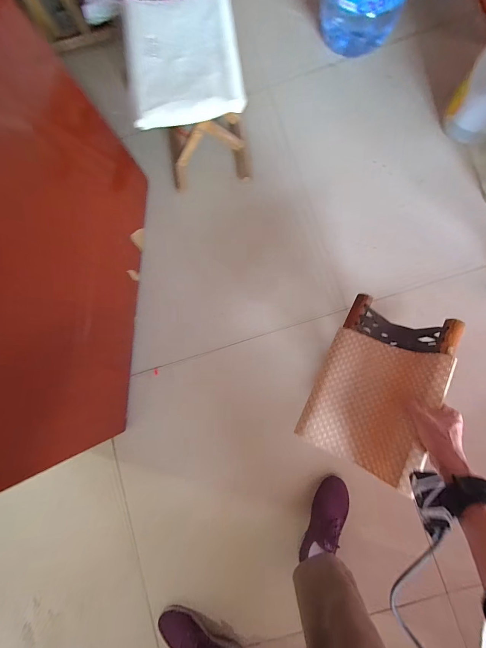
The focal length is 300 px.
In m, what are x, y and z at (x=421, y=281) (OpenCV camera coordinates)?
(0.539, -0.129, 0.878)

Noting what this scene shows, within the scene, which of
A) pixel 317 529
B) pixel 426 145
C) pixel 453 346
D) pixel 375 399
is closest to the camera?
pixel 453 346

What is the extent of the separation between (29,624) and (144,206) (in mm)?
1224

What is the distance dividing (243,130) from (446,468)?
994mm

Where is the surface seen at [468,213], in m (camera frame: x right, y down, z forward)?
(0.652, -0.319, 0.834)

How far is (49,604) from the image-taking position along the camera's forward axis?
0.863 meters

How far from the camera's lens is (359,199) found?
0.876 metres

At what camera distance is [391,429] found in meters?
0.524

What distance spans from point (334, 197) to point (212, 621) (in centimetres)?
119.9

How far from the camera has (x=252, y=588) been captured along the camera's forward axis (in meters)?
0.770

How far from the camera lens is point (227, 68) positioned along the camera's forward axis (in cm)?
63.6

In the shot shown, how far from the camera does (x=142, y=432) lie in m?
0.877

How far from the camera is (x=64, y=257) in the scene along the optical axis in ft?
2.307

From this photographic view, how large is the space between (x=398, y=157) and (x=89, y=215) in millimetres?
881

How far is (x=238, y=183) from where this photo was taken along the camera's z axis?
0.889m

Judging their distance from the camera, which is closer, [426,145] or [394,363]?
[394,363]

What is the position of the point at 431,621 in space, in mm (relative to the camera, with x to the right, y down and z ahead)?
(460, 727, 728)

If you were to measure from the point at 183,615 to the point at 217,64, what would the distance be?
52.24 inches

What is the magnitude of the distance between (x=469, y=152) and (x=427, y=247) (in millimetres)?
283

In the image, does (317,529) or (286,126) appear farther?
(286,126)

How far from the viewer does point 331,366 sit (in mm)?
596

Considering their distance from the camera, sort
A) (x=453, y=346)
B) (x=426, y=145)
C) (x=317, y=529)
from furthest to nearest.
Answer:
1. (x=426, y=145)
2. (x=317, y=529)
3. (x=453, y=346)

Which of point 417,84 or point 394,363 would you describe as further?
point 417,84
